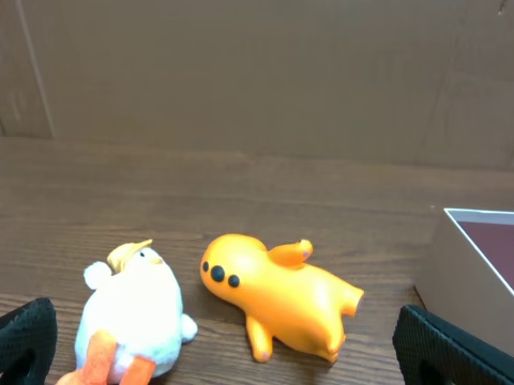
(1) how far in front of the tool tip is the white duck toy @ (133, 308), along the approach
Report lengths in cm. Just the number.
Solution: 10.5
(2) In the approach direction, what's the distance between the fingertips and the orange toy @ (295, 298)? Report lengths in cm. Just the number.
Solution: 12.8
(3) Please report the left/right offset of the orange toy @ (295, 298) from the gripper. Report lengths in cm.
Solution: right by 5.0
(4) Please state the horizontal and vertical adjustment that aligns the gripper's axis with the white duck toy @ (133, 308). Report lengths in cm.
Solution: left by 6.4, then down by 10.0
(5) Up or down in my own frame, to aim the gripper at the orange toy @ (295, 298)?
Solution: down
